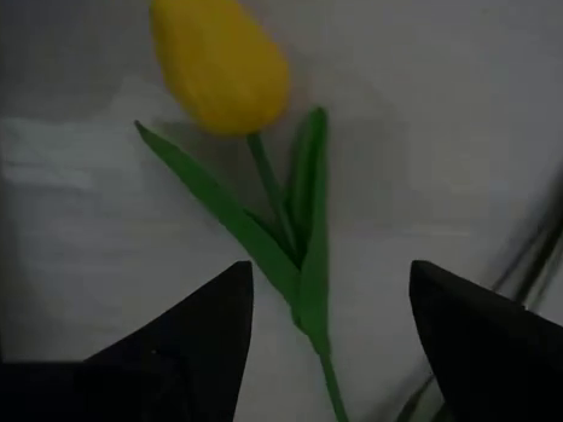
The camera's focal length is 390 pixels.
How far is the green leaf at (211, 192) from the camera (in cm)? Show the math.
True span ~ 8.1 cm
Endpoints: (163, 138), (296, 288)
Span in the image = sqrt((296 - 163)**2 + (288 - 138)**2) = 200 px
Distance from the camera = focal length * true span / span in the image = 390 * 8.1 / 200 = 15.8 cm
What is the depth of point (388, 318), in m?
0.185
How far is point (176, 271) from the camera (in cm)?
16.7
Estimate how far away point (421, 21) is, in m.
0.141
